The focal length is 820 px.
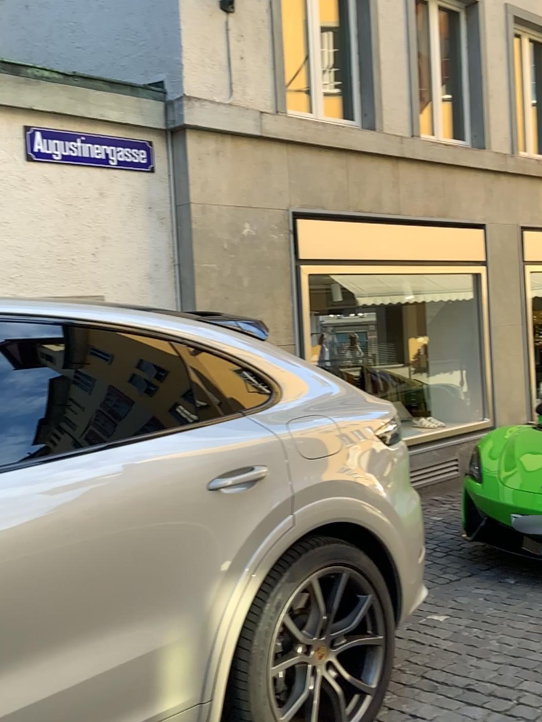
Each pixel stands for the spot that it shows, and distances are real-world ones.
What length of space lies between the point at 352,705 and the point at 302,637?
1.05 ft

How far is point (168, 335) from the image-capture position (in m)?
2.73

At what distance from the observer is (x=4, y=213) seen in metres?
4.72

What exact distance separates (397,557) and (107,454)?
1.29 m

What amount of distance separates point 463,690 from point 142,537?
168cm

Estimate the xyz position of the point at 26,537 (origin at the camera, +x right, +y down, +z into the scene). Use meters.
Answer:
(-0.60, 0.44, 2.05)

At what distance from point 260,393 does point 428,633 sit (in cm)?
174

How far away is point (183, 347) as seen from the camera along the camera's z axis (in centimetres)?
277

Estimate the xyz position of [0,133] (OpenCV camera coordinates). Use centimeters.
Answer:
(-157, -132, 471)

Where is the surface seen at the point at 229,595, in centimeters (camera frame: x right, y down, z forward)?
(-12, 70, 248)

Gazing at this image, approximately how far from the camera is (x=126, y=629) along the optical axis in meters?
2.25

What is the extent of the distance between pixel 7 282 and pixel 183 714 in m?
3.03

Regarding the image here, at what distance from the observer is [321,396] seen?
3012 millimetres

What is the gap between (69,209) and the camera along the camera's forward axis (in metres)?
4.98

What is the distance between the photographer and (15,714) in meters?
2.01

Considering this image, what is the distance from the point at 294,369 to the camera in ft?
9.99

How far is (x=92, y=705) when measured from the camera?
2166mm
